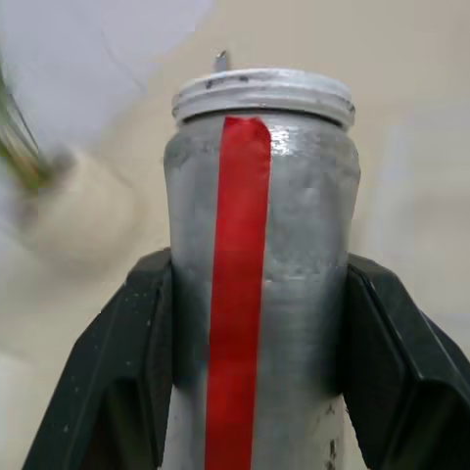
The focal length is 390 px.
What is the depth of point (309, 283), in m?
0.071
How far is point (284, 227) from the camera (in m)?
0.069
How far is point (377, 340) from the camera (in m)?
0.065
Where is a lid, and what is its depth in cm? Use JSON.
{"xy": [249, 88], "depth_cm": 7.1}
